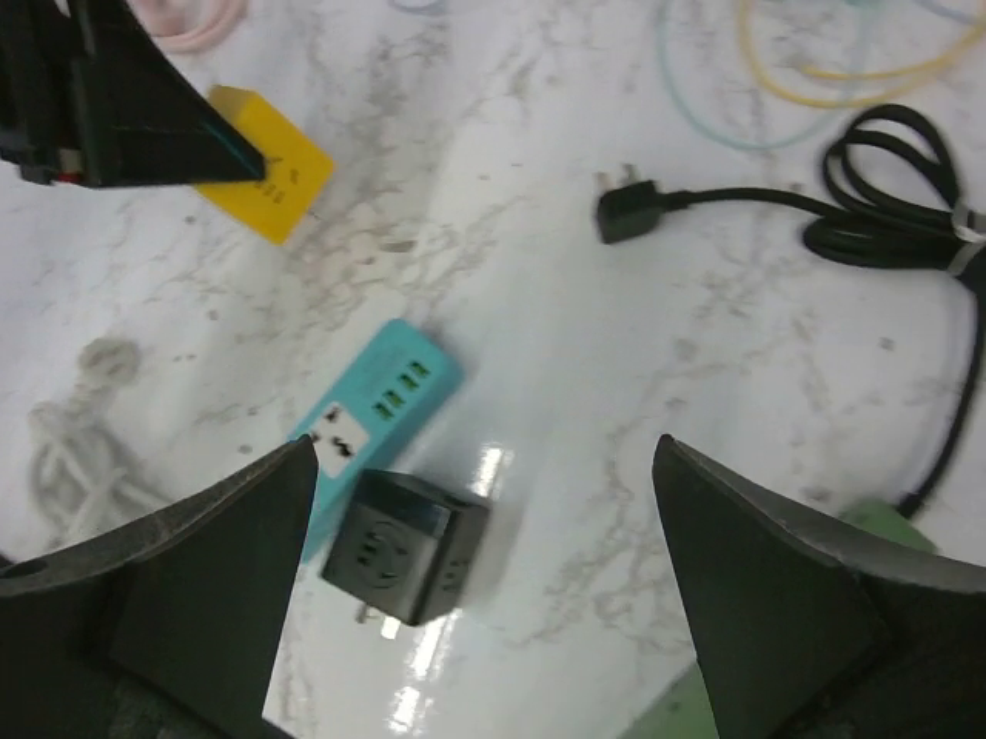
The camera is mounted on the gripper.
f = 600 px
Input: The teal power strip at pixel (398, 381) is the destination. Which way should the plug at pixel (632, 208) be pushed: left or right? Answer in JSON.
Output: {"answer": "left"}
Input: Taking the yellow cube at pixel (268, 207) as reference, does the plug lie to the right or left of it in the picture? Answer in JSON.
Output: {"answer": "right"}
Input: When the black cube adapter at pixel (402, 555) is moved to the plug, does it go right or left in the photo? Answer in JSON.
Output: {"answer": "right"}
